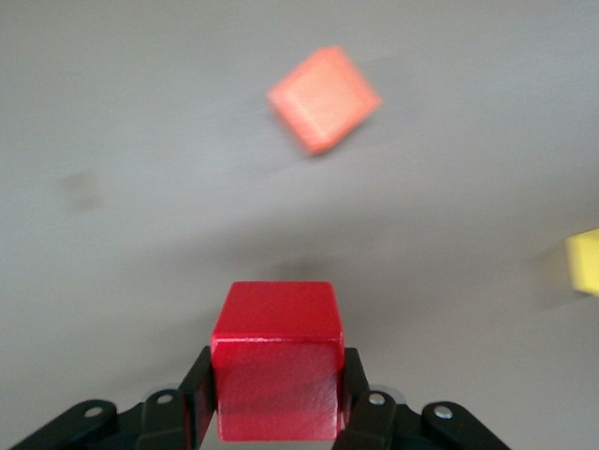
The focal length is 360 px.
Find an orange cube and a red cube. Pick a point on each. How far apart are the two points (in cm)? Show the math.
Orange cube: pixel (323, 98), depth: about 23.7 cm
Red cube: pixel (277, 335), depth: about 13.9 cm
Difference across the image: about 12.8 cm
Depth difference = 23.7 - 13.9 = 9.8 cm
Total distance = sqrt(difference across the image^2 + depth difference^2) = sqrt(12.8^2 + 9.8^2) = 16.1 cm
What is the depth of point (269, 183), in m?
0.284
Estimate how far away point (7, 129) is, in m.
0.261
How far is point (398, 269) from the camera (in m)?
0.303
